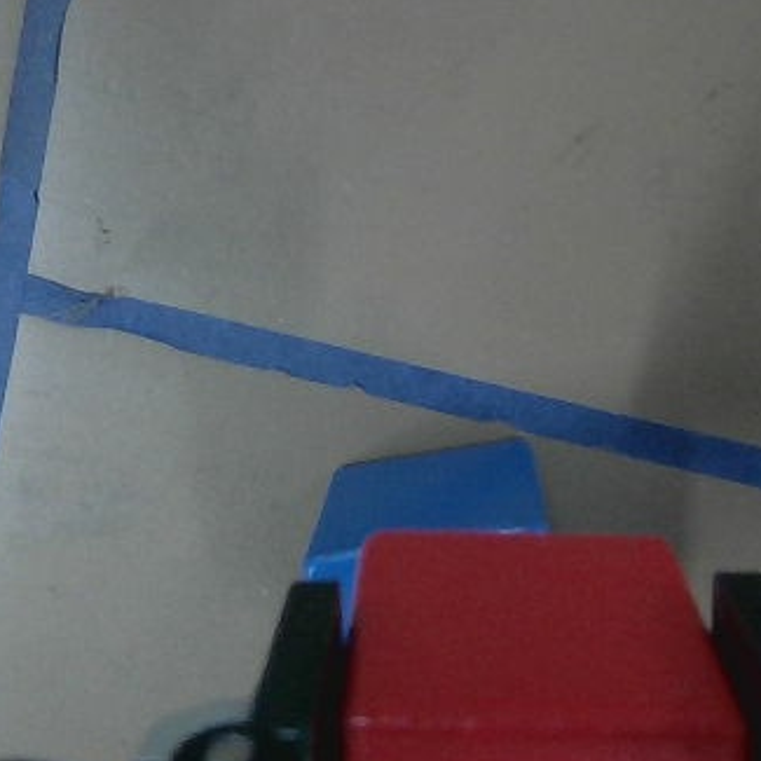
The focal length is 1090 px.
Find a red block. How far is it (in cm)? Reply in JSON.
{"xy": [542, 670], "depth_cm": 13.7}
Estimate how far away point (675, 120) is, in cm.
24.8
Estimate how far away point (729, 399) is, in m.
0.259
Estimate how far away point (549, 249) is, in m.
0.254
